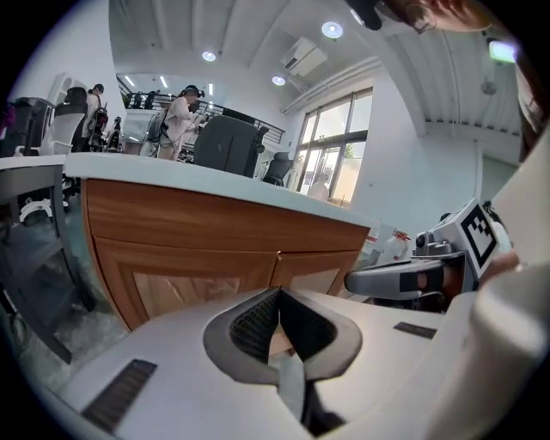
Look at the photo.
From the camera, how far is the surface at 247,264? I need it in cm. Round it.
19 centimetres.
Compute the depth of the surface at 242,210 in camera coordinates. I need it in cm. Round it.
16 centimetres.
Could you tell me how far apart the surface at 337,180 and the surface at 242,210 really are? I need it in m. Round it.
3.89 metres.
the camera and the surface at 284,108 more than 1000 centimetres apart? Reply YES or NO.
NO.
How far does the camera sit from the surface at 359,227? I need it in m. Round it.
0.30 metres.
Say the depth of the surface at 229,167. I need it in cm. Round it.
74 centimetres.
